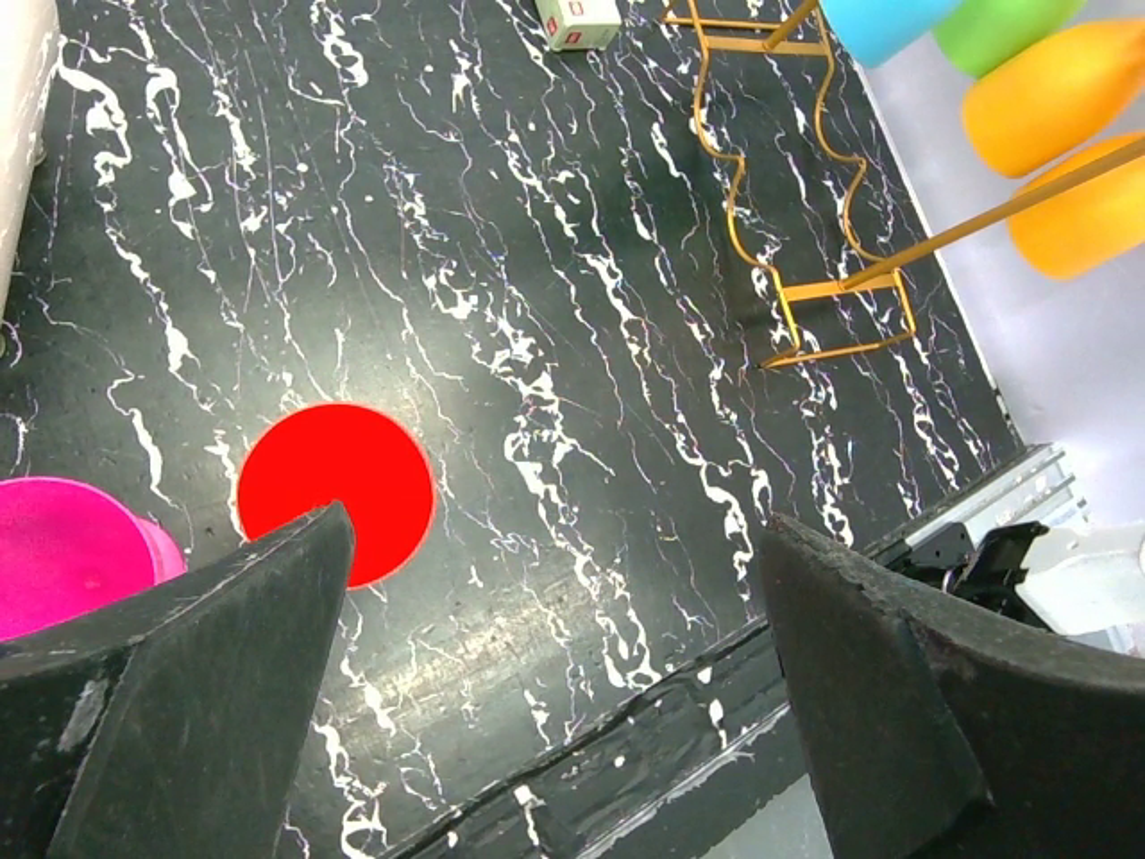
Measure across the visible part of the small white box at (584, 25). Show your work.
Actual size ≈ 6.3 cm
Edge pixels: (544, 25), (619, 25)
Size in the image = 619 - 544 = 75 px
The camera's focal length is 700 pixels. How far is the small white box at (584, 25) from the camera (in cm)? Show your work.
Depth = focal length × actual size / size in the image = 700 × 6.3 / 75 = 58.8 cm
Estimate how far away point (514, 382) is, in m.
0.524
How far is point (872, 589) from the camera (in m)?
0.098
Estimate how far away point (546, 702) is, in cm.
49.2
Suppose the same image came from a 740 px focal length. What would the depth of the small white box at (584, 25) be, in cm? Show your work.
Depth = focal length × actual size / size in the image = 740 × 6.3 / 75 = 62.2 cm
